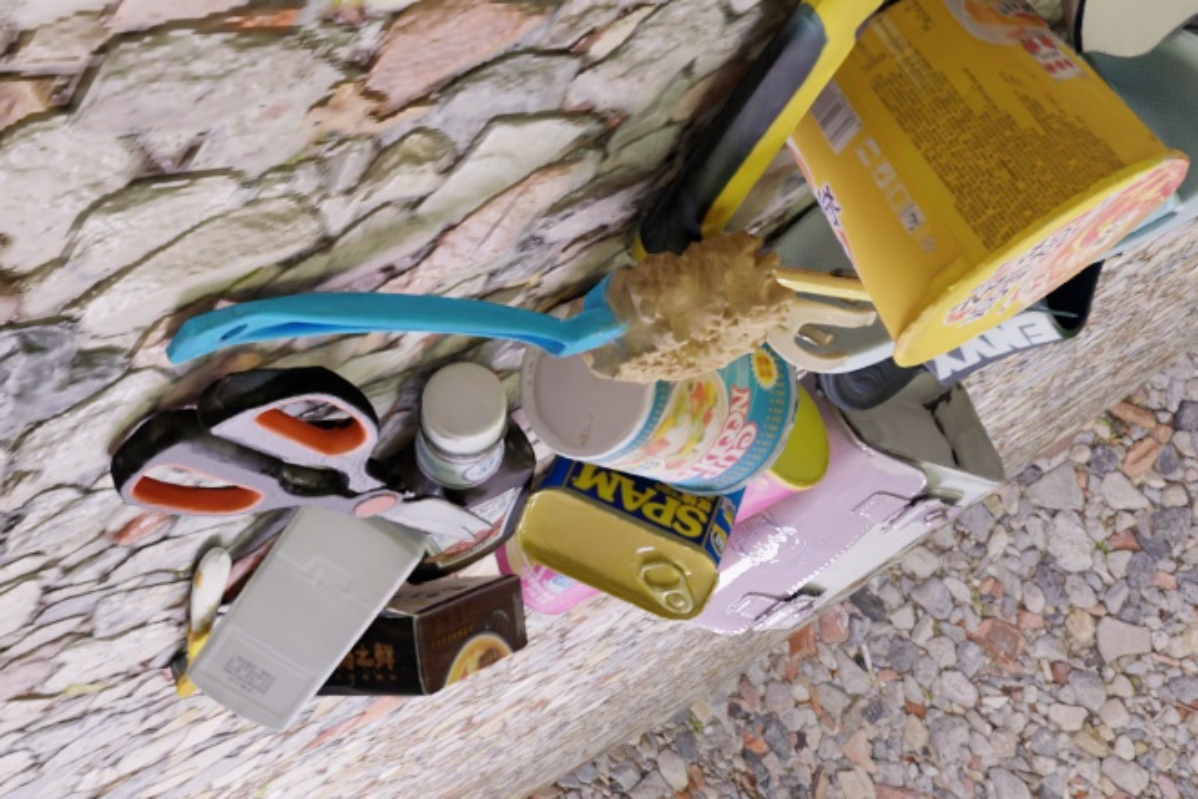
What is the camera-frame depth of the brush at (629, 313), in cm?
60.2
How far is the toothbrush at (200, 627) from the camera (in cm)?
81.5
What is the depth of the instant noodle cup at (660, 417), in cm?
75.5
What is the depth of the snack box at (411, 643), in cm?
86.3
